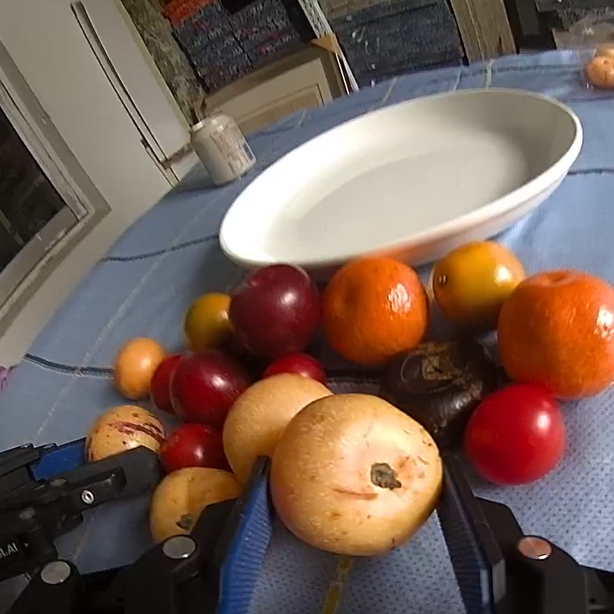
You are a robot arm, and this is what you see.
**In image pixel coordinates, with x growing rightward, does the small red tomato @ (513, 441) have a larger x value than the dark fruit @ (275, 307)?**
Yes

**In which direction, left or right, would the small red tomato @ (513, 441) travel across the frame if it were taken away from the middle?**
Right

